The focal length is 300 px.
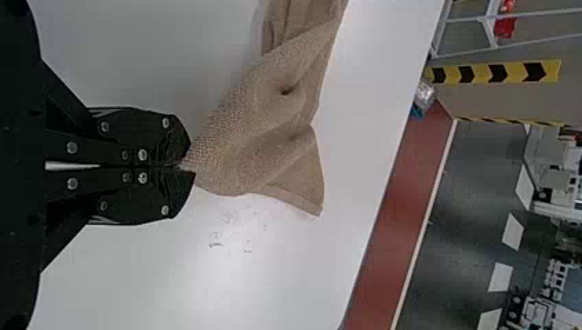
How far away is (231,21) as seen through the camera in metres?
0.303

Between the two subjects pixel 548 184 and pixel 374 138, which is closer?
pixel 374 138

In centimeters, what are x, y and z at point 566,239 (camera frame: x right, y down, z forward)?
(978.2, 264.9, 1042.3)

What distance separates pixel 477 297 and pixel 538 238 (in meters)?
5.511

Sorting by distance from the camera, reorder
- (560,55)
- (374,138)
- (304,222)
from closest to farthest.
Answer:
(304,222) → (374,138) → (560,55)

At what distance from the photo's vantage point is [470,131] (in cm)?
326.4

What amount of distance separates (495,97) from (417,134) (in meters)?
0.591

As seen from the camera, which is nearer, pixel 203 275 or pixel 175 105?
pixel 175 105

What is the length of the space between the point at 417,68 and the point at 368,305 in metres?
2.200

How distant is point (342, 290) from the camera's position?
0.520 meters

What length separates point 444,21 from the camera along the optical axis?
85.34 inches

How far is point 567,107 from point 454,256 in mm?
2237

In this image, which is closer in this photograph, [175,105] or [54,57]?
[54,57]

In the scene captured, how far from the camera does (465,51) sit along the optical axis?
6.613ft

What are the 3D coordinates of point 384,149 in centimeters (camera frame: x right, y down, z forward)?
(16.7, -2.7, 53.3)

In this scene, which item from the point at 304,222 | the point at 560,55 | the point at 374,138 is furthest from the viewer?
the point at 560,55

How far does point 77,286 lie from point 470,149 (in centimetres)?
381.3

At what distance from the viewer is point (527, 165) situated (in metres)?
5.796

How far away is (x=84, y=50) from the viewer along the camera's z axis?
0.228 metres

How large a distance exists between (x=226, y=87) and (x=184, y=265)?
0.623ft

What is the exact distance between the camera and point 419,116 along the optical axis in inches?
85.16

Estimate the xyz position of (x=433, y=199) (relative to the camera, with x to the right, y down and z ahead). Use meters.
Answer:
(1.370, 0.331, 2.845)

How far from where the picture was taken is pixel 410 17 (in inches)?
20.40
